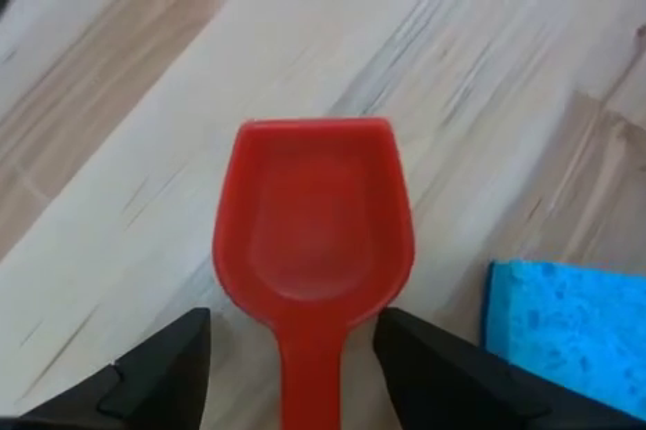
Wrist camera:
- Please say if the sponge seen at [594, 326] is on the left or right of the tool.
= right
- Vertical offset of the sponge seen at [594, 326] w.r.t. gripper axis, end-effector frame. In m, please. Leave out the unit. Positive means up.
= +0.012
